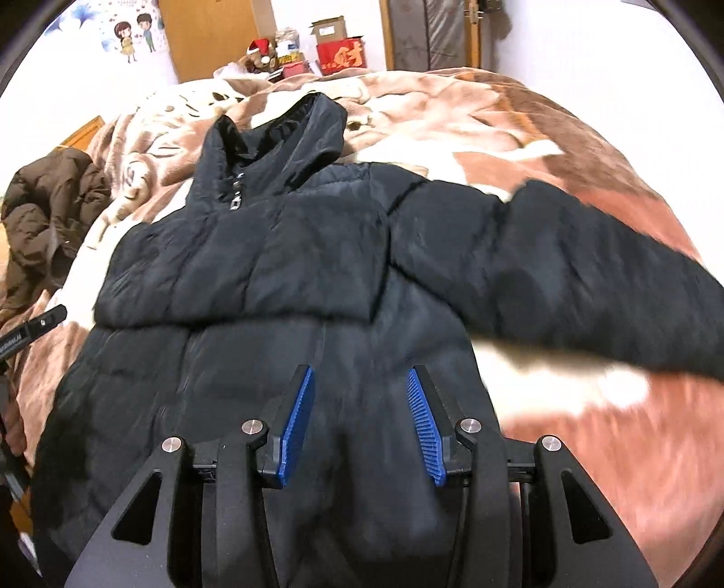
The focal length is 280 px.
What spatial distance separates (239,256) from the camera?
0.768 ft

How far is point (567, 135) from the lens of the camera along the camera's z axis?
330mm

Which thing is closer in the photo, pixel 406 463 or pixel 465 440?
pixel 465 440

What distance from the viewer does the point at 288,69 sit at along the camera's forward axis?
1.589m

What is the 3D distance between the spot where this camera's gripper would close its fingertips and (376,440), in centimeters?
4.7

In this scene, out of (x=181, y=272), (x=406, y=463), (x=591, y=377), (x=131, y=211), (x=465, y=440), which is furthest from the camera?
(x=131, y=211)

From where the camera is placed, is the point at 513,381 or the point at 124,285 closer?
the point at 513,381

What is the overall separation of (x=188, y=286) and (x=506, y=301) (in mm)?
271

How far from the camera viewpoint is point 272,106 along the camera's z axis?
0.529 m

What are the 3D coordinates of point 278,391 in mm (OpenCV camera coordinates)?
(-56, 59, 177)

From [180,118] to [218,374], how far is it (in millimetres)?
707

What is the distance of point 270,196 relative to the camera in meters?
0.304

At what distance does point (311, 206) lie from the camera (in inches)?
10.13

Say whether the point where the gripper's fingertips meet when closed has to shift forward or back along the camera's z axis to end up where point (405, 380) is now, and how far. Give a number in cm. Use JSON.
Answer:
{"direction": "forward", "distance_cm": 4.2}

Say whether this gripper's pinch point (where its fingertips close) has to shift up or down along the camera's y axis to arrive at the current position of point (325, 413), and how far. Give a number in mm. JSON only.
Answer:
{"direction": "down", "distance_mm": 32}

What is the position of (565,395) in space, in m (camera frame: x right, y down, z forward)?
(0.161, 0.071, 0.166)

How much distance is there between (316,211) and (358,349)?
140 mm

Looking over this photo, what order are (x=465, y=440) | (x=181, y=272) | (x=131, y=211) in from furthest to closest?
(x=131, y=211)
(x=181, y=272)
(x=465, y=440)

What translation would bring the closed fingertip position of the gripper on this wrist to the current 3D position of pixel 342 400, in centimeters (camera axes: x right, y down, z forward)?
(-1.2, 2.4, 3.9)

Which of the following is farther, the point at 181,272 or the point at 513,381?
the point at 181,272

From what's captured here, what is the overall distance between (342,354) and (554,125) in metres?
0.567

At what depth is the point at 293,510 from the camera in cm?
12.7

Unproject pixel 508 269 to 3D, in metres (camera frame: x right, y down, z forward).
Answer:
(0.108, -0.025, 0.182)

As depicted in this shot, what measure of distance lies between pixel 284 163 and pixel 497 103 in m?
0.523

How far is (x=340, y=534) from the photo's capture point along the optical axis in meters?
0.116

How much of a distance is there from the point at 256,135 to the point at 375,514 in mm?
550

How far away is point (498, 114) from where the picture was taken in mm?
434
